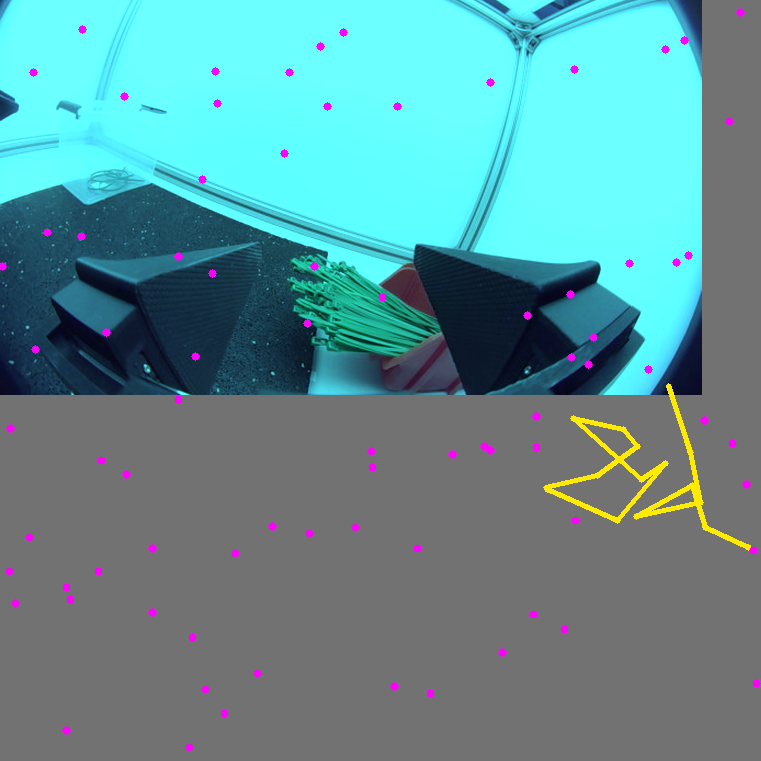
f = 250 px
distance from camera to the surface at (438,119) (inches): 23.5
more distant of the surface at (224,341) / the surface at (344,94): surface at (344,94)
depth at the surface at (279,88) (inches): 23.3
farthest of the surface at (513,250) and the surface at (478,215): surface at (478,215)
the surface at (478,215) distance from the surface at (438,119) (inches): 11.1
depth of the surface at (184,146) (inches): 24.4
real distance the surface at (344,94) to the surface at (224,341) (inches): 23.5
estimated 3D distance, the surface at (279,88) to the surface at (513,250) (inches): 27.2
